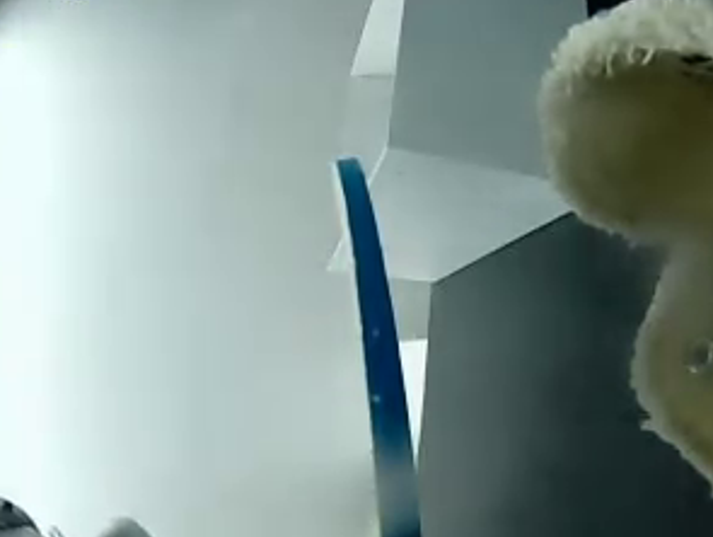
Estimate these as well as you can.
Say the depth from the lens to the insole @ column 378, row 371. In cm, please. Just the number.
11.7
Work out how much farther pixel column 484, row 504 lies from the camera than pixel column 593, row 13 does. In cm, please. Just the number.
8.5
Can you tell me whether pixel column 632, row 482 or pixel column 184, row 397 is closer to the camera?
pixel column 632, row 482
